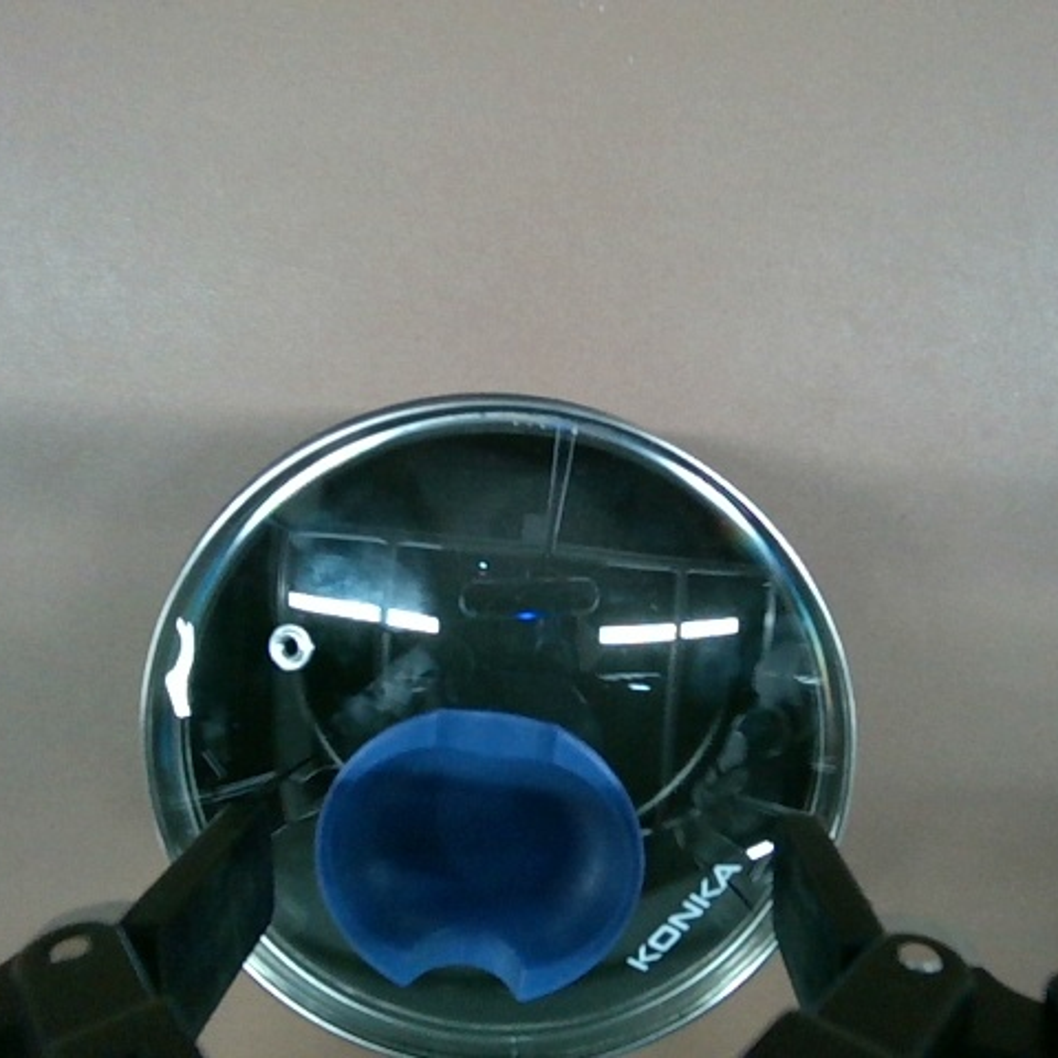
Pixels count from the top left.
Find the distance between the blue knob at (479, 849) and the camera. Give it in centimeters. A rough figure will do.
About 16 centimeters.
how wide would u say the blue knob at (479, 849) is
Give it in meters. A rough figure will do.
0.06 meters
